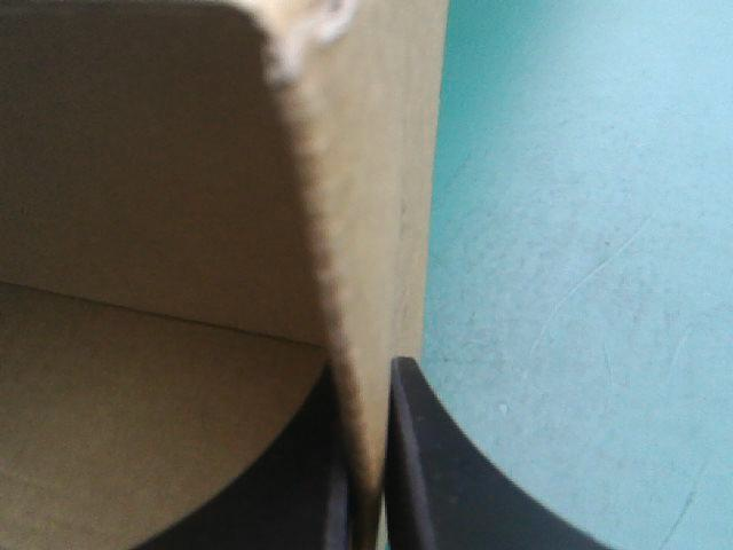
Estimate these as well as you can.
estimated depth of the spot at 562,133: 29.4 cm.
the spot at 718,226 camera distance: 25.7 cm.
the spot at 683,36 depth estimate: 32.7 cm.
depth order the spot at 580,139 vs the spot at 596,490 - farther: The spot at 580,139.
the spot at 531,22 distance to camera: 34.2 cm.
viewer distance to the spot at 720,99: 29.8 cm.
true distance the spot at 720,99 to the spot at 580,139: 7.9 cm.
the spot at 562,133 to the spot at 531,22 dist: 9.0 cm.
